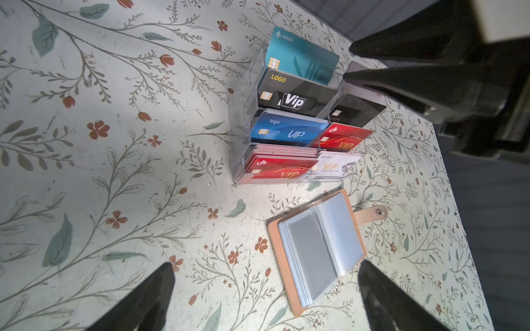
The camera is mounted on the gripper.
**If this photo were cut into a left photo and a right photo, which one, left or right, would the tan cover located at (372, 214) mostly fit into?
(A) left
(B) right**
B

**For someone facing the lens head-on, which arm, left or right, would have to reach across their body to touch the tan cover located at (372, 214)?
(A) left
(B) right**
B

